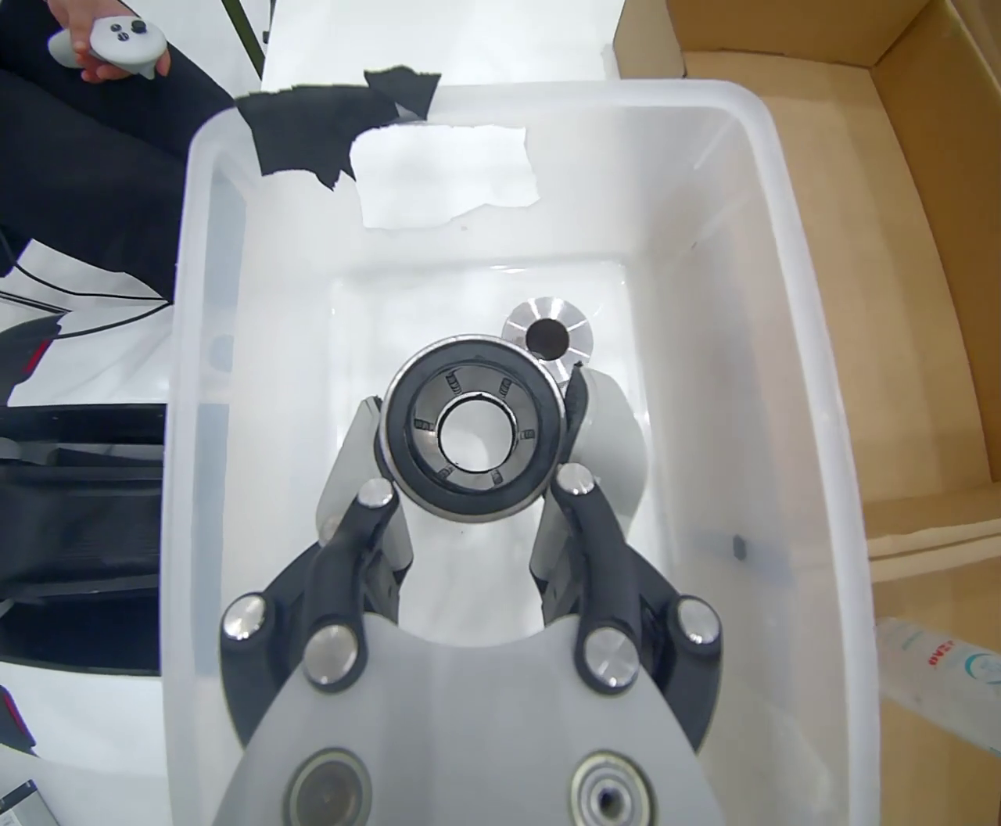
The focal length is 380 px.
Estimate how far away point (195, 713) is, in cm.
9.2
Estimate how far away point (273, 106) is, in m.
0.116
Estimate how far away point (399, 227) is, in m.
0.179
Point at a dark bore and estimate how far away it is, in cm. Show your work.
Position in the image: (547, 336)
Edge pixels: (528, 326), (566, 351)
Span in pixels = sqrt((566 - 528)^2 + (351 - 326)^2) = 45 px
Actual span: about 1.8 cm
Distance = focal length * actual span / span in pixels = 380 * 1.8 / 45 = 15.2 cm
